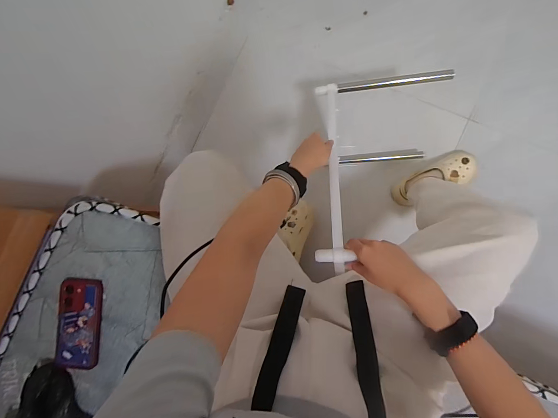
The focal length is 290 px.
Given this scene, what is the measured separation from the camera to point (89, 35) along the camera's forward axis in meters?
0.724

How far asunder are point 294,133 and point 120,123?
1.684 ft

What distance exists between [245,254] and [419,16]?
102.2 centimetres

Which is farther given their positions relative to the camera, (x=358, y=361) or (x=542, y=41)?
(x=542, y=41)

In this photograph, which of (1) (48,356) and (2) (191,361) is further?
(1) (48,356)

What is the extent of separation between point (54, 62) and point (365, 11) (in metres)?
0.886

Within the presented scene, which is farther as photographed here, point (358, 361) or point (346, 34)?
point (346, 34)

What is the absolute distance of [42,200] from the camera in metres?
0.564

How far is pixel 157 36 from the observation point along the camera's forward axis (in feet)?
2.865

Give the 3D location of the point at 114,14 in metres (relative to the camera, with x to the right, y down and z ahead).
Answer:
(-0.448, -0.532, 0.785)

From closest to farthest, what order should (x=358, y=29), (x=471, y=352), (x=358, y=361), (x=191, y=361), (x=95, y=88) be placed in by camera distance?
(x=191, y=361)
(x=471, y=352)
(x=358, y=361)
(x=95, y=88)
(x=358, y=29)

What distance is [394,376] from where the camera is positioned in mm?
404

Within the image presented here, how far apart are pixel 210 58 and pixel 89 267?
756 millimetres

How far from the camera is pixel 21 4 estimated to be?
1.912ft

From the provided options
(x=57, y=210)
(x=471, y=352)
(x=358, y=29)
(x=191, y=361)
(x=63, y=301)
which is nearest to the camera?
(x=191, y=361)

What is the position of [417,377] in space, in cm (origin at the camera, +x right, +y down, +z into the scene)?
(19.9, 24.2, 41.2)

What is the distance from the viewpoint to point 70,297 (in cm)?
54.4

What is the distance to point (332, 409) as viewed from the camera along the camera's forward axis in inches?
13.65

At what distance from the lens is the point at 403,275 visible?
39.2 centimetres

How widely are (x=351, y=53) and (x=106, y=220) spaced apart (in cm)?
88.3

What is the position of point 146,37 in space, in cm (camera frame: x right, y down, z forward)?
(-39.4, -50.9, 85.5)

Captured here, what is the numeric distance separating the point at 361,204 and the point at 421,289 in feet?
2.179

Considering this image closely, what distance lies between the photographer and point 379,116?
90.7cm
